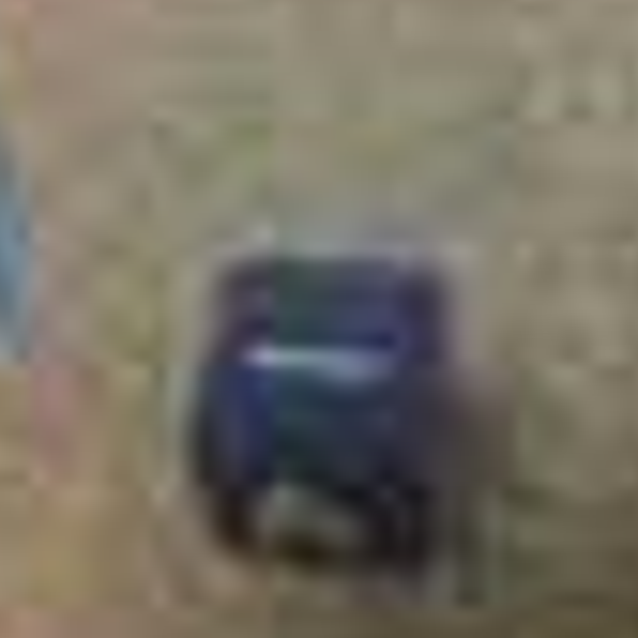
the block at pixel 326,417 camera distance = 9.1 inches
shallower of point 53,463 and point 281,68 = point 53,463
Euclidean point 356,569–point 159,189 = 3.4 inches
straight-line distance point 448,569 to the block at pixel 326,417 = 1.6 inches
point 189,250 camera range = 11.6 inches
